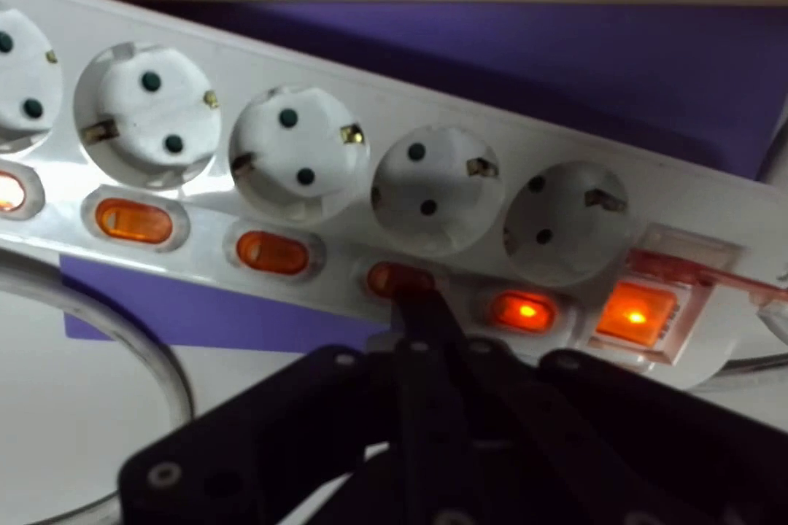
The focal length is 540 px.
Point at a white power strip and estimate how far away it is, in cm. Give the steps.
Pixel: (264, 139)
Endpoints: (286, 301), (335, 64)
Size in the image = √((335 − 286)² + (301 − 64)²) = 242 px
True size ≈ 7.2 cm
Distance = focal length × true size ÷ size in the image = 540 × 7.2 ÷ 242 = 16.1 cm
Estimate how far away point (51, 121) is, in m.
0.16
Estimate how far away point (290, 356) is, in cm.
21.8
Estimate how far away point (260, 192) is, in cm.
16.4
